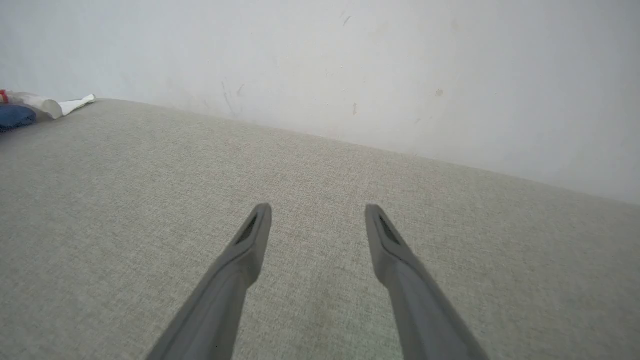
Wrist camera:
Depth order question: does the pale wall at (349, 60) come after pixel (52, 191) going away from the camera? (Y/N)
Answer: Y
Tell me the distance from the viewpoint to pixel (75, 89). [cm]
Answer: I'd estimate 65 centimetres.
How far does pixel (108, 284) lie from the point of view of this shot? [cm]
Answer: I'd say 13 centimetres.
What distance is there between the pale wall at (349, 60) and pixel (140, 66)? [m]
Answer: Somewhere around 0.46 metres.
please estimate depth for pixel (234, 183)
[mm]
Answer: Roughly 210 millimetres from the viewpoint.
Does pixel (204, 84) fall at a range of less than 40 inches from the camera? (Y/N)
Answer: Y
